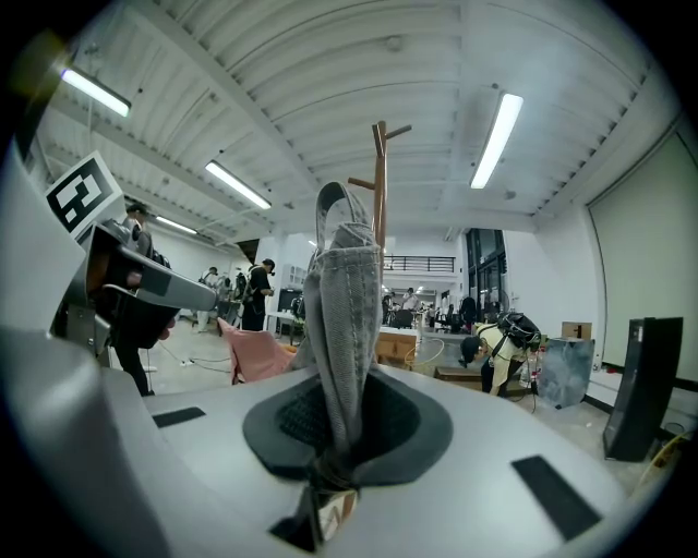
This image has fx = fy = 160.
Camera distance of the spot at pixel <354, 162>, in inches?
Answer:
88.7 in.
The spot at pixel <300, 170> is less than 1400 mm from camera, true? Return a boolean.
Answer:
False
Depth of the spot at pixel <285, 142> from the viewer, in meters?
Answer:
1.830 m.
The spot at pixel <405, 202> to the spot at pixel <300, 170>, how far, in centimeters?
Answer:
207.2 cm.
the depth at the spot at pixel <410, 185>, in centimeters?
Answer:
259.9 cm.
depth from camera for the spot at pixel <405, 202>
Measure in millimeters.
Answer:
3091 mm.
